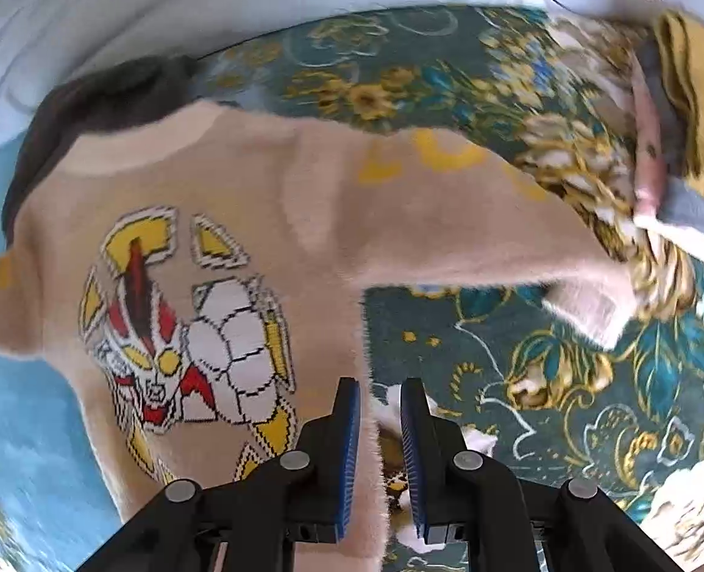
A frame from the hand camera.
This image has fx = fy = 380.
**Question:** Distance between the beige fuzzy sweater located at column 223, row 227 and point column 228, row 127 please
**Answer:** 90 mm

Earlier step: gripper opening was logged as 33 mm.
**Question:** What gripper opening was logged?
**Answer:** The logged gripper opening was 33 mm.

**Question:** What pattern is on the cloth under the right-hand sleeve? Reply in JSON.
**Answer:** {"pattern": "floral"}

**Question:** Determine whether the teal floral bedspread located at column 583, row 385 is positioned at a distance of less than 400 mm from the camera.
**Answer:** yes

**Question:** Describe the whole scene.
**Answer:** A beige sweater with a robot-like figure on its front is laid out on a dark teal floral cloth, with one sleeve stretched to the right. Light blue fabric shows on the left, a dark piece of cloth lies by the collar, and more folded fabric is at the upper right. The black jaws of a gripper reach in from the bottom.

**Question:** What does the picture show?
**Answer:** A beige fuzzy sweater lies spread out on floral fabric, with a black two-fingered gripper in front of it.

